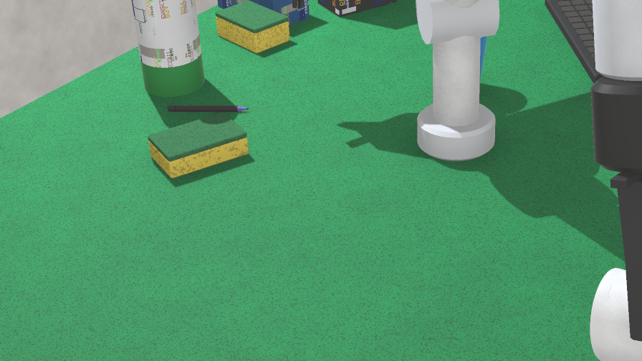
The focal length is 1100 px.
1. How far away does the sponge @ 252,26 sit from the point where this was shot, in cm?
143.9cm.
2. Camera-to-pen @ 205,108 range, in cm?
131.1cm.
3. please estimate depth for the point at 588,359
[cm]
90.0cm.
